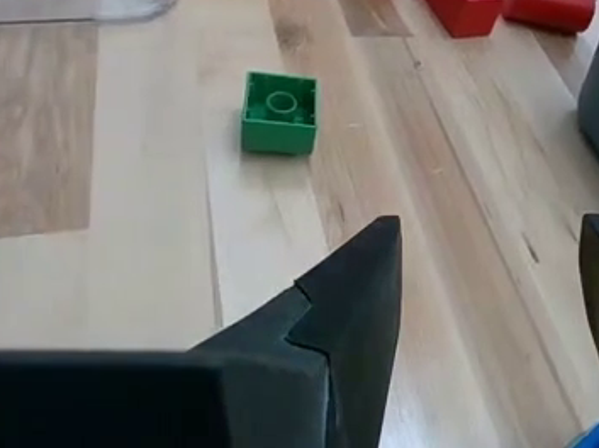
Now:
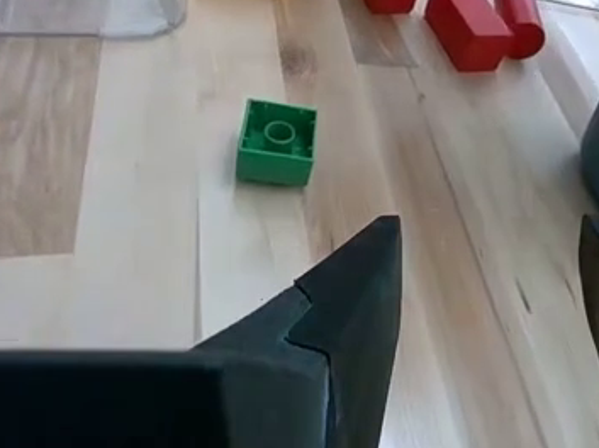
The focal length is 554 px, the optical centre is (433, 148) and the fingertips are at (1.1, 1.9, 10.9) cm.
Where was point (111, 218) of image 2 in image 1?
[122, 194]
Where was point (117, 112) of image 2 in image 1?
[119, 93]
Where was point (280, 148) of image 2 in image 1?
[283, 117]
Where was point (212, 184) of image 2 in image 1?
[219, 156]
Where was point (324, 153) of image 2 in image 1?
[326, 120]
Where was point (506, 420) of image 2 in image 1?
[522, 364]
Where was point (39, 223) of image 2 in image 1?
[52, 202]
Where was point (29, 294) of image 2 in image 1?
[49, 270]
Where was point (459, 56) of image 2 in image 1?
[452, 23]
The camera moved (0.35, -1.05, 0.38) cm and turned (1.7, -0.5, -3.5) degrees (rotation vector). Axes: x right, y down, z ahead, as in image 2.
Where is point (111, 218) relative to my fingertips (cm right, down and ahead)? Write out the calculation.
Match in image 1: (122, 194)
Lens distortion: small
Without the rotation = (122, 194) rotated by (-1.7, 0.5, 3.5) degrees = (125, 191)
Shift in y = 191 − 218 = -27 px
Pixels from centre = 191 − 148 = 43 px
Depth = (focal length × move down − pixels from centre × move ahead) / shift = (554 × (-1.05) − 43 × 0.38) / (-27) = (-581.7 − 16.34) / (-27) = -598.04 / (-27) = 22.1 cm
Right of the camera ≈ -13.0 cm
Down from the camera ≈ 2.8 cm
Offset = (right, down, depth) − fingertips = (-13.0, 2.8, 22.1) − (1.1, 1.9, 10.9) = (-14.1, 0.9, 11.2) cm
Is that point where the fingertips would close? no
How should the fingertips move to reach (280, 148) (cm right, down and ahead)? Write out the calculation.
Match in image 1: (283, 117)
Lens distortion: small
Without the rotation = (283, 117) rotated by (-1.7, 0.5, 3.5) degrees = (290, 125)
Shift in y = 125 − 148 = -23 px
Pixels from centre = 125 − 148 = -23 px
Depth = (focal length × move down − pixels from centre × move ahead) / shift = (554 × (-1.05) − (-23) × 0.38) / (-23) = (-581.7 − (-8.74)) / (-23) = -572.96 / (-23) = 24.9 cm
Right of the camera = (x − centre x) × depth / focal length = (280 − 433) × 24.9 / 554 = -6.9 cm
Down from the camera = (y − centre y) × depth / focal length = (148 − 148) × 24.9 / 554 = 0.0 cm
Offset = (right, down, depth) − fingertips = (-6.9, 0.0, 24.9) − (1.1, 1.9, 10.9) = (-8.0, -1.9, 14.0) cm
Is that point where the fingertips would close? no
